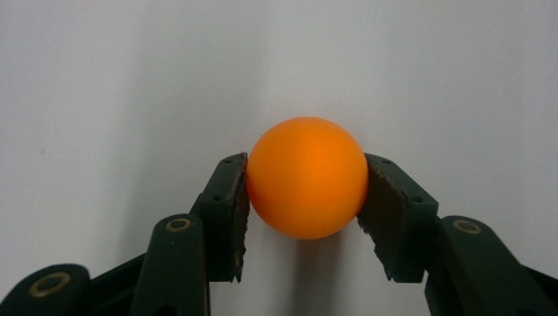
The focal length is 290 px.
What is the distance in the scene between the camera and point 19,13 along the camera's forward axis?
0.157 metres

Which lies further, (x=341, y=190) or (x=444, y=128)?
(x=444, y=128)

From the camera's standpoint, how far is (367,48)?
140 millimetres

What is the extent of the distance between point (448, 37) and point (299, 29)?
0.238 feet

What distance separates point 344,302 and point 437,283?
0.234 feet

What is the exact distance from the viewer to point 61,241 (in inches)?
5.43

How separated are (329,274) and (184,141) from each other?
0.092 m

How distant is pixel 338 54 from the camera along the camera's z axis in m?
0.141

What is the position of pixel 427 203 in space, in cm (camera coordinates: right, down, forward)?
(3.3, 1.0, 6.4)

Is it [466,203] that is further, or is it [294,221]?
[466,203]

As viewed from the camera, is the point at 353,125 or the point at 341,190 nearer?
the point at 341,190

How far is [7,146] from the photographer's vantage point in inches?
5.78

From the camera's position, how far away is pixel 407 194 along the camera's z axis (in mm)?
68

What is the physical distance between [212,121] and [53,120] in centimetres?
8.5

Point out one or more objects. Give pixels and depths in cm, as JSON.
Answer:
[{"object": "ball", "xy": [305, 177], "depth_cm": 7.2}]

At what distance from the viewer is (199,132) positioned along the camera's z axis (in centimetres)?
14.0

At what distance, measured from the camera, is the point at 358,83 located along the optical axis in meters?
0.138

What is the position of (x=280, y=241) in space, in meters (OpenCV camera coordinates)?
(0.001, 0.038, 0.131)
